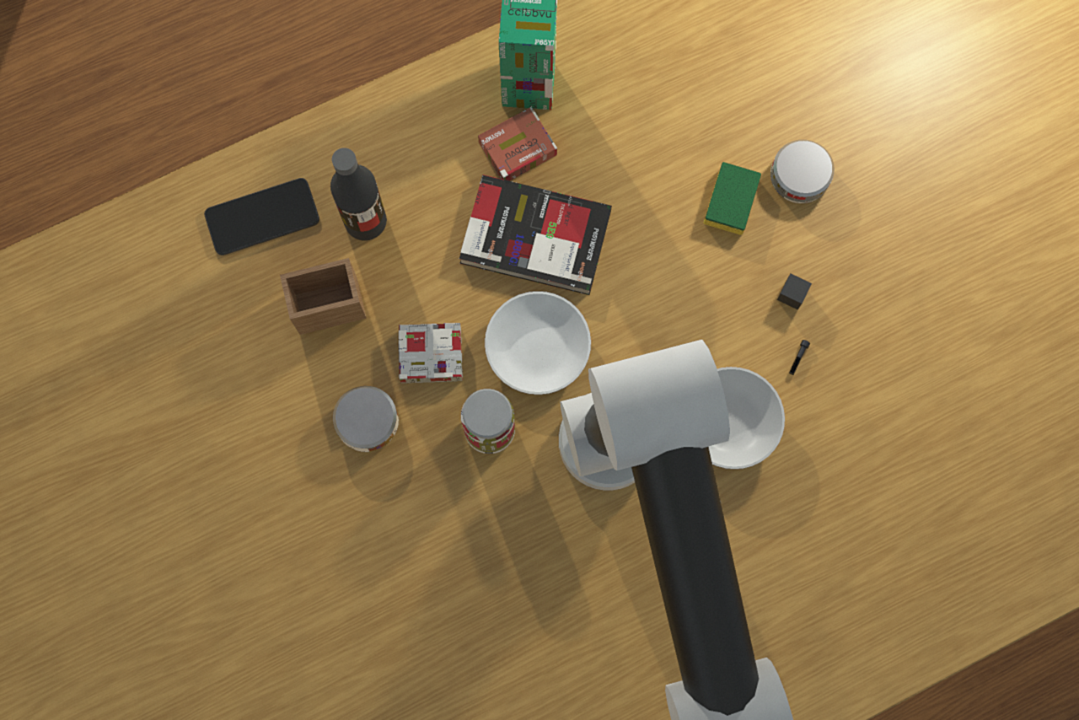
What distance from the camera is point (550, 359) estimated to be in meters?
1.934

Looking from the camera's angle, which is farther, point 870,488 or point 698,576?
point 870,488

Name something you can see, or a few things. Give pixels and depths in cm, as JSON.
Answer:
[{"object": "can", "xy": [365, 418], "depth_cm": 188.2}, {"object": "bowl", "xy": [538, 342], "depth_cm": 193.9}]

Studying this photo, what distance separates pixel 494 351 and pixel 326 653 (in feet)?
1.496

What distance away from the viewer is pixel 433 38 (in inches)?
119.41

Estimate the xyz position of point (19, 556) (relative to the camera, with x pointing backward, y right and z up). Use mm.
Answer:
(-1873, -688, -260)

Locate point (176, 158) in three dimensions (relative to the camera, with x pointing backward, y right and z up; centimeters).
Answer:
(-296.7, -76.1, 42.1)

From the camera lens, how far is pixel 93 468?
190.1cm

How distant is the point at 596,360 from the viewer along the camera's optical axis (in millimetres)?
1938

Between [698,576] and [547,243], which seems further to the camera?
[547,243]

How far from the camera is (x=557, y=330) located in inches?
76.51

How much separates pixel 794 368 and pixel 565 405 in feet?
1.143

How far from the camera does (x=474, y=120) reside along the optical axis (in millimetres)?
2020

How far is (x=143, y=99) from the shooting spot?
9.836 feet

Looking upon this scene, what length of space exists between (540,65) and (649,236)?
11.18 inches

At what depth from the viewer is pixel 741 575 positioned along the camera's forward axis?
6.137 ft

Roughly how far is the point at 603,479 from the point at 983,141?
2.416 ft
